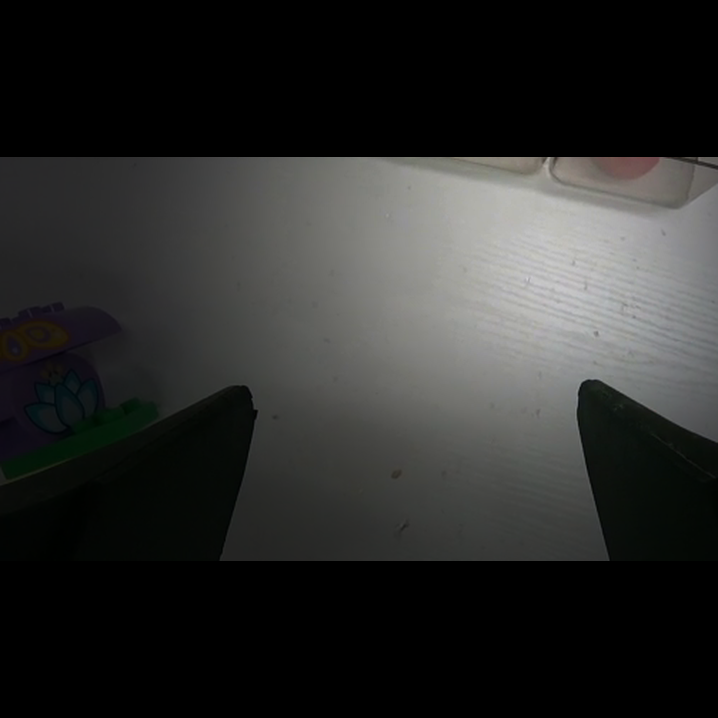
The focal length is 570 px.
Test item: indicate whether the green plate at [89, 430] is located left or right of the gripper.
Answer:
left
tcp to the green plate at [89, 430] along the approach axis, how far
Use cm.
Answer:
4.9
